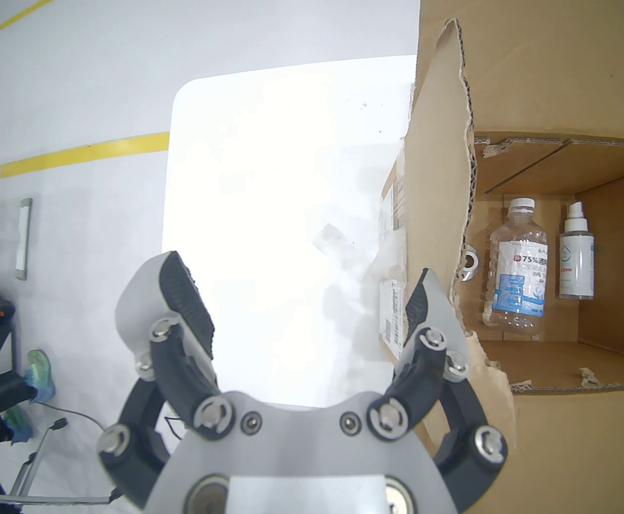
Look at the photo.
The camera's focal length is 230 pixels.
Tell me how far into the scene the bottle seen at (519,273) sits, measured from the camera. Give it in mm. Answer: Roughly 283 mm.
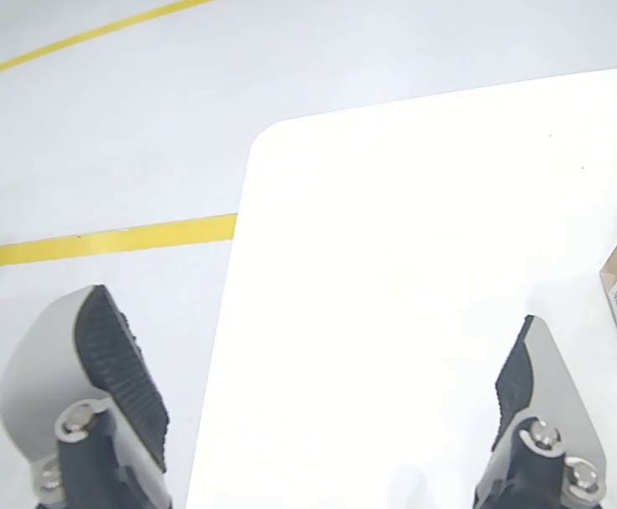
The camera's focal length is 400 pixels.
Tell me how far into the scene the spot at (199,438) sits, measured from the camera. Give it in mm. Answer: Roughly 383 mm.
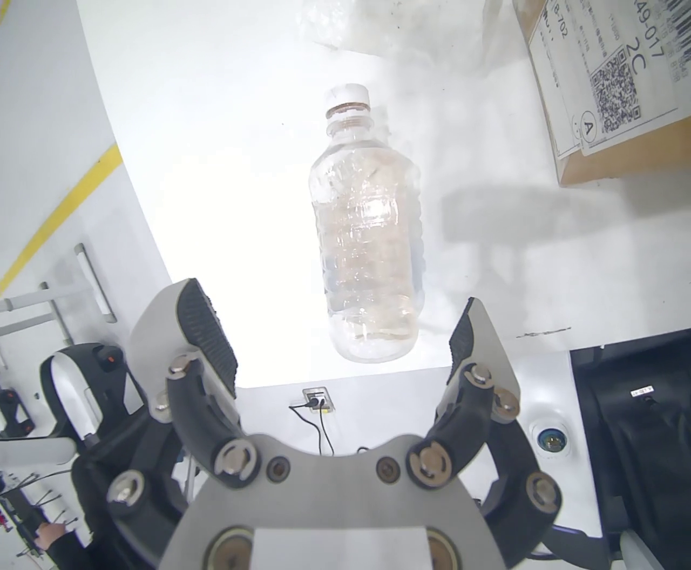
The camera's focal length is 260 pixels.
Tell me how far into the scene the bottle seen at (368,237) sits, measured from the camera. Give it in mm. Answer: Roughly 158 mm.
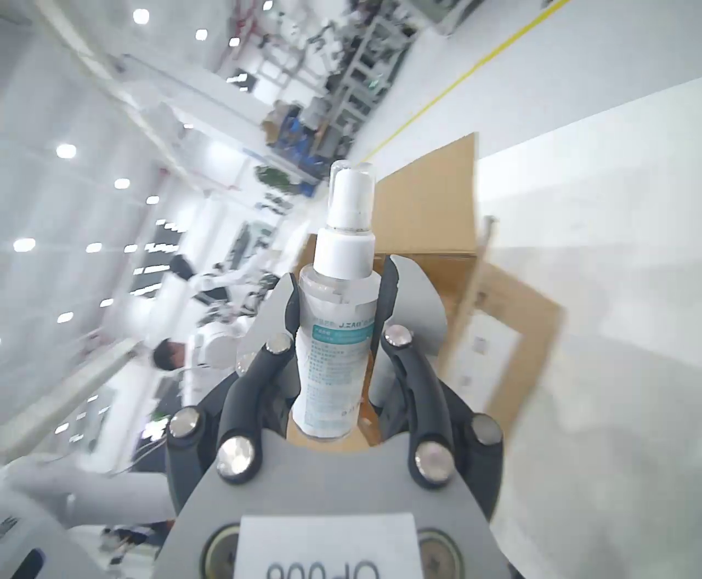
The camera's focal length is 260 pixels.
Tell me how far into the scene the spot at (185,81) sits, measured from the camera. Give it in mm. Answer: Roughly 5083 mm.
